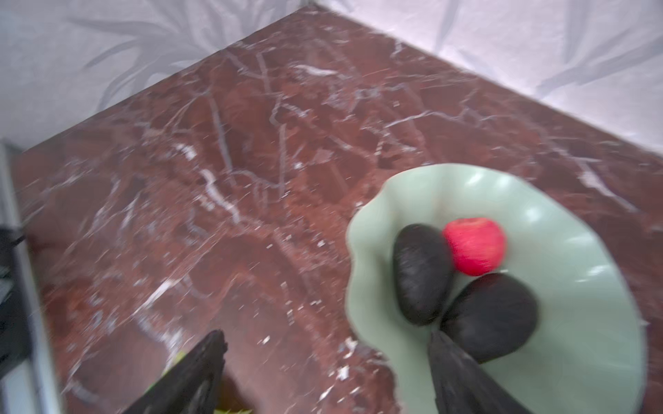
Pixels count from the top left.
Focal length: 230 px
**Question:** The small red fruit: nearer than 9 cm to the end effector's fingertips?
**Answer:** nope

